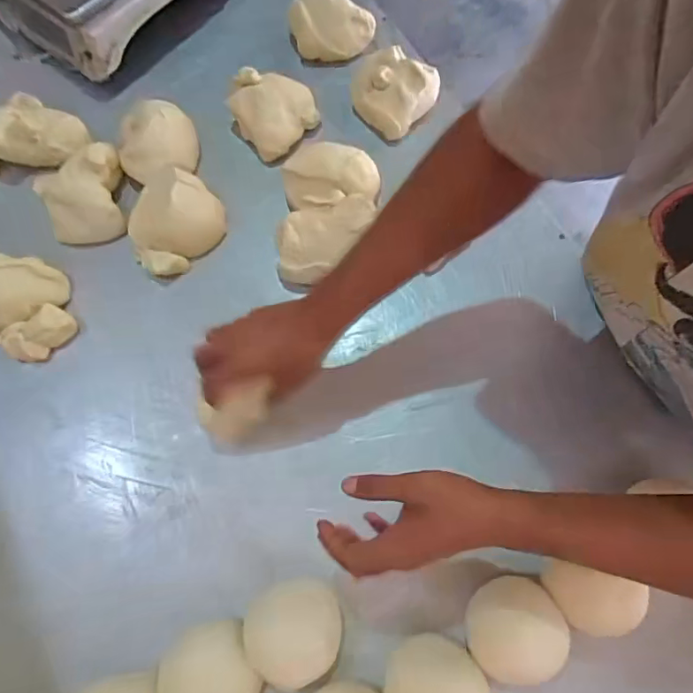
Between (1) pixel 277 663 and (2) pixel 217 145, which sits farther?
(2) pixel 217 145

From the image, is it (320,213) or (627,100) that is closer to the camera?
(627,100)

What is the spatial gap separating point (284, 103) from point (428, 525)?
0.550 metres

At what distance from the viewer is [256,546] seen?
1.755ft

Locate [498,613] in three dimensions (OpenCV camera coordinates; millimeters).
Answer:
(140, 245, 449)

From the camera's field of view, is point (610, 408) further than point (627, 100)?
Yes

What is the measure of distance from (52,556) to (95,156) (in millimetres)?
471

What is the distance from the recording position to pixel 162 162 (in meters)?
0.651

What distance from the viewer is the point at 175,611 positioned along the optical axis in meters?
0.505

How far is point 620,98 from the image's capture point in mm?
269

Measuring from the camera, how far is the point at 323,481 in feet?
1.813

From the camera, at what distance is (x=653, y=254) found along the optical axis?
292 mm

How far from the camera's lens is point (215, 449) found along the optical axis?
1.854 feet

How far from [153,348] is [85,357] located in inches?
3.21

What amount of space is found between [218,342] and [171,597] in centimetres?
26.3

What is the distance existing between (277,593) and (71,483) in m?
0.263

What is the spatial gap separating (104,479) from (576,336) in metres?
0.555

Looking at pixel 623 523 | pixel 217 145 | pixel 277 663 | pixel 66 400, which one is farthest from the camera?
pixel 217 145

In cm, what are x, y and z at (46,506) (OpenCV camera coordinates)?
(-32.3, 17.5, 56.0)

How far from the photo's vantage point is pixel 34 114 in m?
0.704

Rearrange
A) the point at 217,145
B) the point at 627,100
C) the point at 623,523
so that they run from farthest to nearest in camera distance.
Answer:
the point at 217,145, the point at 623,523, the point at 627,100

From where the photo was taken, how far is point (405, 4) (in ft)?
5.860

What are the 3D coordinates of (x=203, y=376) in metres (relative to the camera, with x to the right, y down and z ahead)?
(-0.135, 0.031, 0.493)
